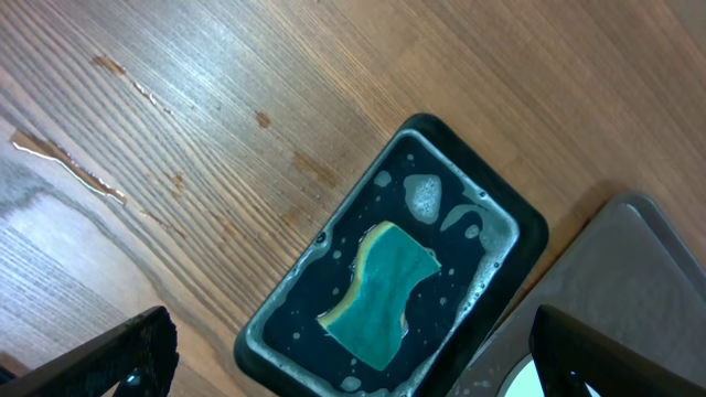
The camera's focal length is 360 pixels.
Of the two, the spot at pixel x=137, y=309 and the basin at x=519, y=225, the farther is the basin at x=519, y=225.
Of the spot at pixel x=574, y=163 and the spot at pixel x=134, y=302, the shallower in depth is the spot at pixel x=134, y=302.
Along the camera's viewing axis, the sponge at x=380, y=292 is 33.5 cm out.
